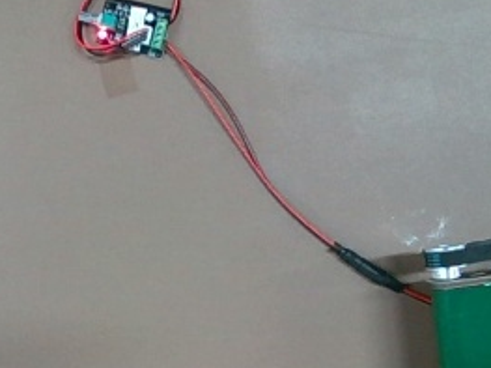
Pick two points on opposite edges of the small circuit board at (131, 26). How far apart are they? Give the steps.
Actual span ≈ 5.0 cm
Endpoints: (100, 18), (167, 35)
Span in pixels = √((167 − 100)² + (35 − 18)²) = 69 px
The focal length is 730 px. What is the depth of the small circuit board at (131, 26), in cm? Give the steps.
Depth = focal length × actual span ÷ span in pixels = 730 × 5.0 ÷ 69 = 52.9 cm
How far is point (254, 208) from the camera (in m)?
0.533
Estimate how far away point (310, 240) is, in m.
0.532
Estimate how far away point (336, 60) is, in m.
0.517
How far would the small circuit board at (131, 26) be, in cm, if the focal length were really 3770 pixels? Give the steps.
Depth = focal length × actual span ÷ span in pixels = 3770 × 5.0 ÷ 69 = 273.2 cm
